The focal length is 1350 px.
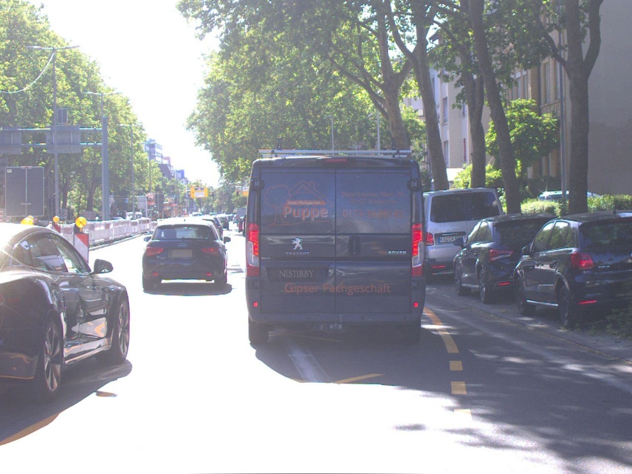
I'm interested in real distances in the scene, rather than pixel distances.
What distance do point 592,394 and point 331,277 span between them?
4037mm

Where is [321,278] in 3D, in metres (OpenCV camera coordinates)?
(0.06, 0.44, 14.68)

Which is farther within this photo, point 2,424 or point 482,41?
point 482,41

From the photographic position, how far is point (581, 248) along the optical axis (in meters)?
17.4

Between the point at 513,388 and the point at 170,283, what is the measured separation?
18.4m

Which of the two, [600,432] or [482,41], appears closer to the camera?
[600,432]

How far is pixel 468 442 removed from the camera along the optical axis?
9.08 m

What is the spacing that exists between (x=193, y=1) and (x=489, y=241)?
103 feet

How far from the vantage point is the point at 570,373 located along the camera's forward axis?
13.1 metres

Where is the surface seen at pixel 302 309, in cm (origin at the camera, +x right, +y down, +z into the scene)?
(-15, 78, 1477)

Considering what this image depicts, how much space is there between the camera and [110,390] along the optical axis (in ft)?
38.2

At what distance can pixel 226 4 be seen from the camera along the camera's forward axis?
51.0 metres

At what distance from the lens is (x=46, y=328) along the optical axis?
10.3m

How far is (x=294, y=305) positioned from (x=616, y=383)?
3.84 meters

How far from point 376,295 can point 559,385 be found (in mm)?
3110

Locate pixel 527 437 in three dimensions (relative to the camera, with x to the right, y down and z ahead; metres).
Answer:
(1.45, 1.36, 9.28)

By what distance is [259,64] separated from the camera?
54016 millimetres

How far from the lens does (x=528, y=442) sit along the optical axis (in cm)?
900

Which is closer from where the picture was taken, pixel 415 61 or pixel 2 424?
pixel 2 424

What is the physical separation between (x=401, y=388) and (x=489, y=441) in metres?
2.80

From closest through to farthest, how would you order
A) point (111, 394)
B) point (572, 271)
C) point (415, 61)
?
1. point (111, 394)
2. point (572, 271)
3. point (415, 61)

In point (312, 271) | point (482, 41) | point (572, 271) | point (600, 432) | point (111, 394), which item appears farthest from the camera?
point (482, 41)

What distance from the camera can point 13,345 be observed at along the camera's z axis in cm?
964
